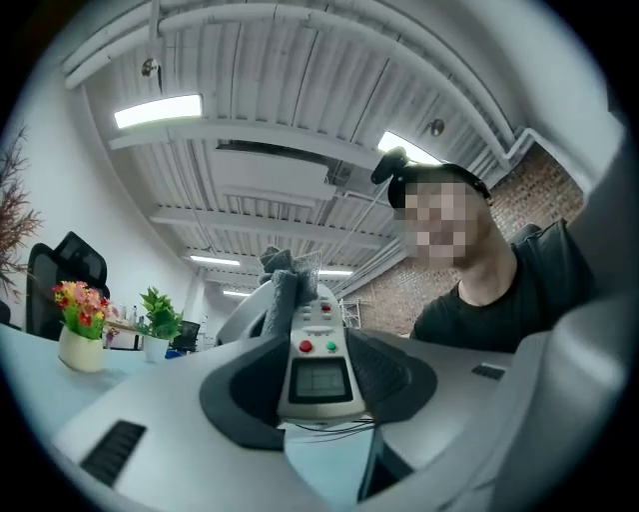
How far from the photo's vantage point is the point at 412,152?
136.2 cm

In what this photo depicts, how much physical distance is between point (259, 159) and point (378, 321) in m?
4.861

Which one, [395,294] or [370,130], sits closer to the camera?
[370,130]

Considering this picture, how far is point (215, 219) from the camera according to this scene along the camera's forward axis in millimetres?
2595

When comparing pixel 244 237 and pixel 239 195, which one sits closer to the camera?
pixel 239 195

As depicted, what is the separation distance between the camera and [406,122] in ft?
5.053

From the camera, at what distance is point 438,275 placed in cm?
263.8

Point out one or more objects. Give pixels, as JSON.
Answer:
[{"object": "green plant", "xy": [158, 315]}, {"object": "flower pot", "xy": [81, 348]}, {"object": "remote control", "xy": [317, 344]}, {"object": "table", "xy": [31, 390]}, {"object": "grey cloth", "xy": [284, 290]}]

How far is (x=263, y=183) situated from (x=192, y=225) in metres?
1.817

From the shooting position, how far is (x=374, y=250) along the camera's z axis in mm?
4273

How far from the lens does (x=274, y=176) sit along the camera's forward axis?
1966 mm

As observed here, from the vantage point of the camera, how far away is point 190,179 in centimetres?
198.0

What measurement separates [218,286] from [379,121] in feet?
20.934

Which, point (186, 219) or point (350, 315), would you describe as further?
point (350, 315)

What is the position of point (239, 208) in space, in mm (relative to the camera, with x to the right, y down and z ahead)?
(-1557, -884, 2700)

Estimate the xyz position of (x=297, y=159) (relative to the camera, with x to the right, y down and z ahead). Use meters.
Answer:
(-0.286, -1.236, 1.791)

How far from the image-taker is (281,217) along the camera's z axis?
9.898ft

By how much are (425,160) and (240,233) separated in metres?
3.690
